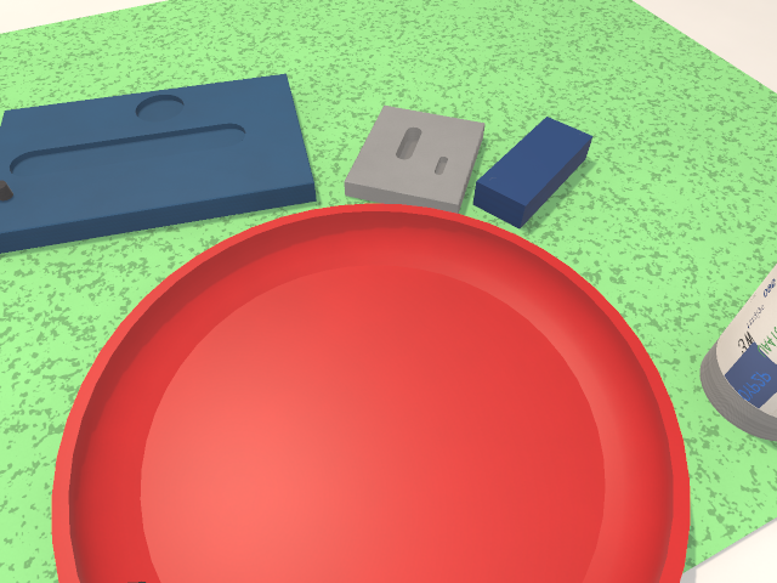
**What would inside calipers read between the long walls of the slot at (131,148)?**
2.0 cm

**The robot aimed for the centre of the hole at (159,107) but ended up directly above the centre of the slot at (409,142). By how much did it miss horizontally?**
13.7 cm

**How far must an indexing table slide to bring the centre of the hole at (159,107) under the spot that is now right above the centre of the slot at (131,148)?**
3.6 cm

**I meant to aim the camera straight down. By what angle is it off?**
39°

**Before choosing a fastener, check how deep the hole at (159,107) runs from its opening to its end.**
0.4 cm

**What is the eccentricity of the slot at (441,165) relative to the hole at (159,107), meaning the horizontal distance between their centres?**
15.7 cm

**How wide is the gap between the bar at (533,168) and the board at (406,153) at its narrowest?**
0.5 cm

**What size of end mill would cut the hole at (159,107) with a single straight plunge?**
2.6 cm

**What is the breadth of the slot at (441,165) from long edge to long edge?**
0.4 cm

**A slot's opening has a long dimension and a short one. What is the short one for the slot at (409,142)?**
0.8 cm

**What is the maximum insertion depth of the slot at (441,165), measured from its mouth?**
0.4 cm

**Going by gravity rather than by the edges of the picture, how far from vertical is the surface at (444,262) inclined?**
61°

